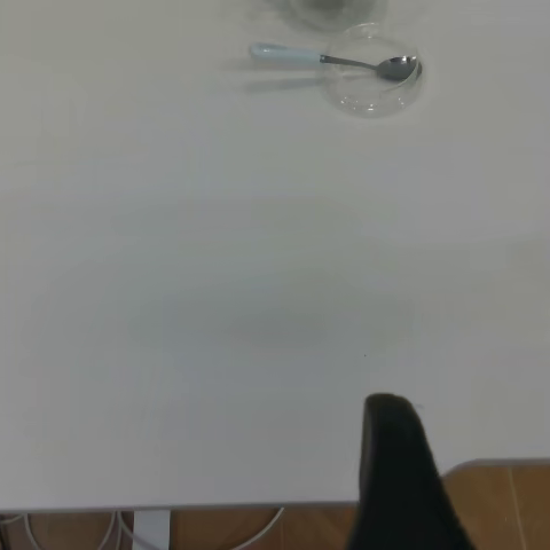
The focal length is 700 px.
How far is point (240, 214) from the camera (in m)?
0.525
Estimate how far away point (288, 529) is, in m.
1.290
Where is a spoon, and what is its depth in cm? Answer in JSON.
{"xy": [397, 69], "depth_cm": 58.2}
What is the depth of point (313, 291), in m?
0.495
